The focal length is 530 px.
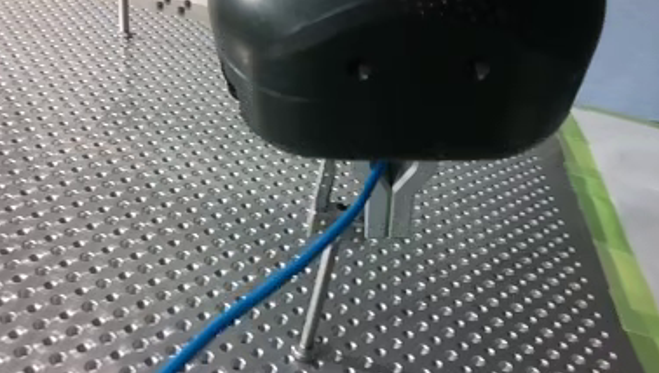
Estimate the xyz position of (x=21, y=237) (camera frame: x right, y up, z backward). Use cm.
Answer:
(-21.4, -3.6, -37.8)

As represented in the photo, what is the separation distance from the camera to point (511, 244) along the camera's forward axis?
18.84 inches

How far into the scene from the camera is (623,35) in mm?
937

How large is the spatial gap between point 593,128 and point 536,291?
40.0cm

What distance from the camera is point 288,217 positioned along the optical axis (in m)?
0.45

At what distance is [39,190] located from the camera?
41.9 centimetres

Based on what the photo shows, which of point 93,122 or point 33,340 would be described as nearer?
point 33,340

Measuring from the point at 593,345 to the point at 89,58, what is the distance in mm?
572

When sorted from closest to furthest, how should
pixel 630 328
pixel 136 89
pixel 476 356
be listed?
1. pixel 476 356
2. pixel 630 328
3. pixel 136 89

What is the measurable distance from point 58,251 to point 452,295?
290 millimetres

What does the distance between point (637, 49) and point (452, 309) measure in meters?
0.75

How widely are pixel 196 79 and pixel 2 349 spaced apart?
0.37 meters

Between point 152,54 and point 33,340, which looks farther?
point 152,54

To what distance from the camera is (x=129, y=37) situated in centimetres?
66.2

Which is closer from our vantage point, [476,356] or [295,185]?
[476,356]

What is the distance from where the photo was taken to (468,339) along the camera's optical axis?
0.38 metres

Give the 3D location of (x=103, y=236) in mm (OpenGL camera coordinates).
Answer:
(-165, -36, -394)

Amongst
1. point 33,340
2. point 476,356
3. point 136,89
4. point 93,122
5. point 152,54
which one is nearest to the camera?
point 33,340

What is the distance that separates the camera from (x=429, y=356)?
360 mm

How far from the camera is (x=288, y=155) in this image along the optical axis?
1.715 ft

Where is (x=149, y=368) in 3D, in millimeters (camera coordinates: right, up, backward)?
(-106, -107, -315)

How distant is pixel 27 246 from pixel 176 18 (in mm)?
450

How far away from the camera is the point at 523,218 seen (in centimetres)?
51.7
